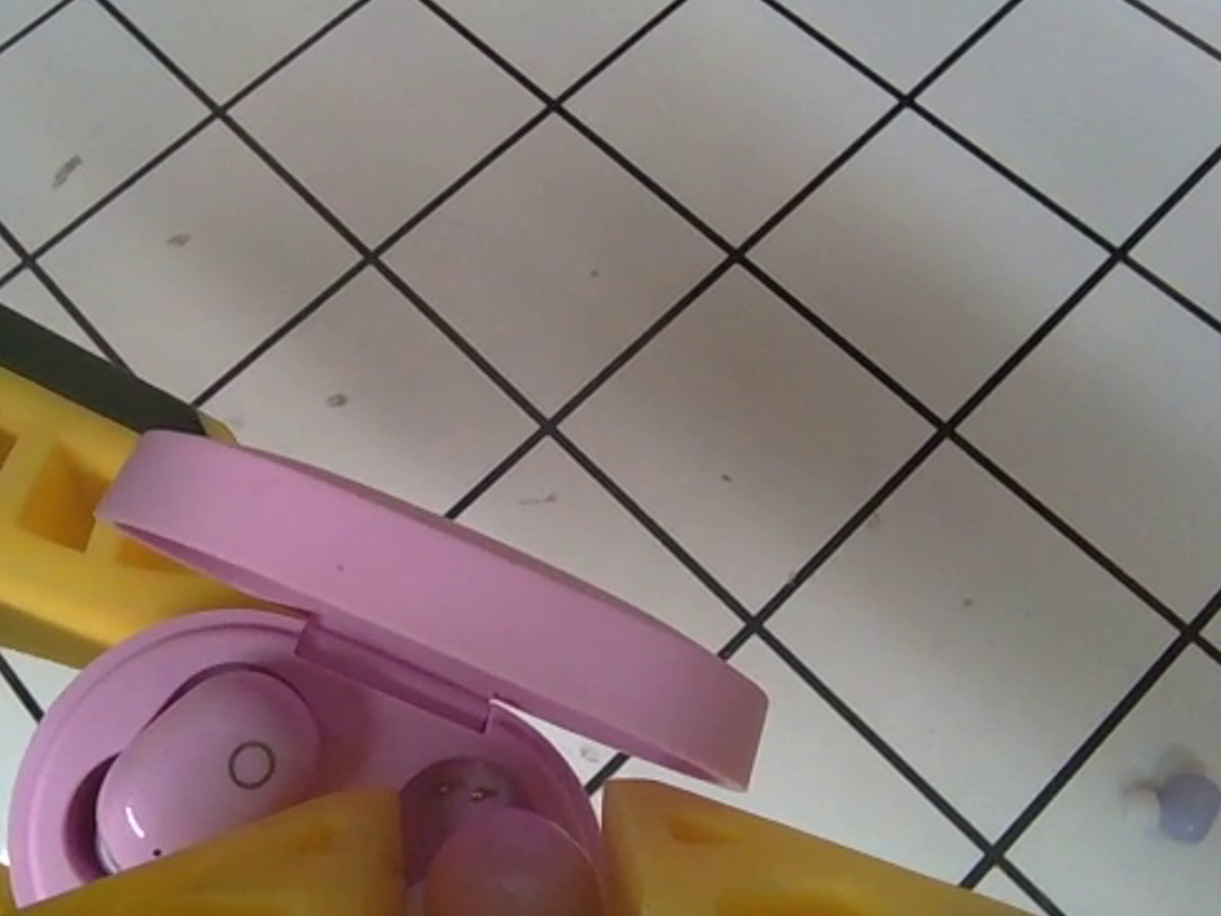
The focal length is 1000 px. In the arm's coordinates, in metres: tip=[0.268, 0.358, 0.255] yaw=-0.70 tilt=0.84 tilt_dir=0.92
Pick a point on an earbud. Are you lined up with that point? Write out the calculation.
Earbud: at (230, 753)
Going straight down, the gripper lands at: (499, 835)
Gap right in the picture ~ -0.023 m
Gap up in the picture ~ 0.008 m
Picture right, in the arm's axes = (cos(yaw), sin(yaw)) = (cos(-0.70), sin(-0.70)) = (0.765, -0.644)
Picture up, in the arm's axes = (-sin(yaw), cos(yaw)) = (0.644, 0.765)
Move = gap right * picture right + gap up * picture up = -0.023 * (0.765, -0.644) + 0.008 * (0.644, 0.765) = (-0.012, 0.021) m
New position = tip + move = (0.268, 0.358) + (-0.012, 0.021) = (0.256, 0.379) m
Length of the move = sqrt((-0.012)**2 + 0.021**2) = 0.024 m
Lined up (within 0.02 m)? 0.024 >= 0.02, so no
